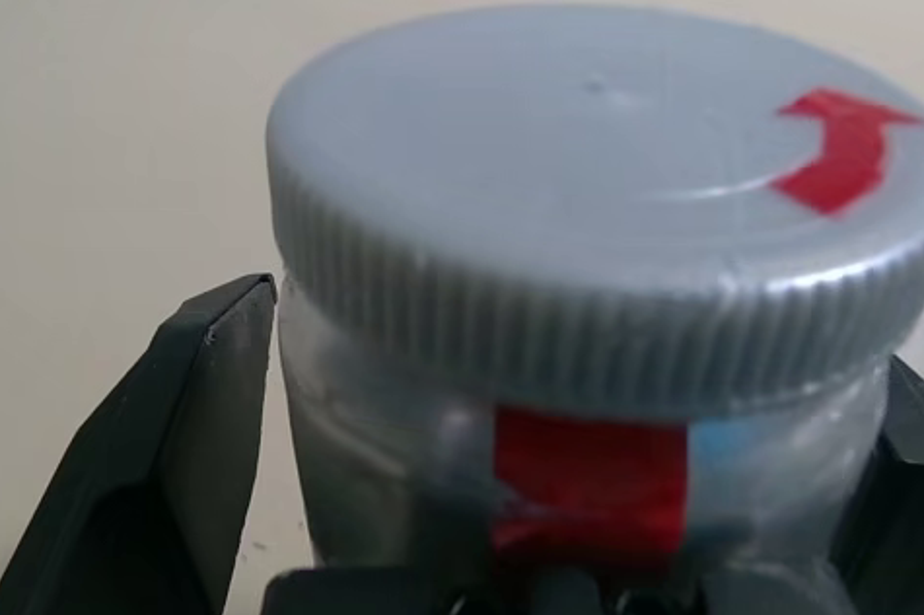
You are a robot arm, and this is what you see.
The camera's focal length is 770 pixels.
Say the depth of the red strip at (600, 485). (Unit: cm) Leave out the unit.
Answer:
6.3
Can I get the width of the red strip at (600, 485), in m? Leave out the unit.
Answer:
0.015
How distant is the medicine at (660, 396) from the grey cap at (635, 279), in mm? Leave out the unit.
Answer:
10
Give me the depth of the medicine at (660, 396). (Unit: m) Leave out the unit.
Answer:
0.060
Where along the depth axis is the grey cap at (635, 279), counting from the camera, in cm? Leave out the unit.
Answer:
5.6
